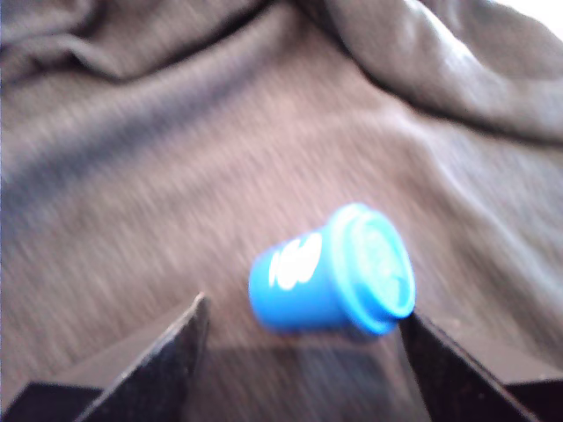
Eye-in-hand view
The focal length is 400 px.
<question>At what distance from the camera does point 485,356 appear?</question>
<answer>8.6 cm.</answer>
<question>If I'm looking through this camera, how far away is point 544,384?</question>
<answer>6.7 cm.</answer>
<question>Point 489,400 — depth?</question>
<answer>7.9 cm.</answer>
<question>How far is point 504,383 to point 496,54?</question>
<answer>22.0 cm.</answer>
<question>Report the depth value at point 504,383.</question>
<answer>7.5 cm.</answer>
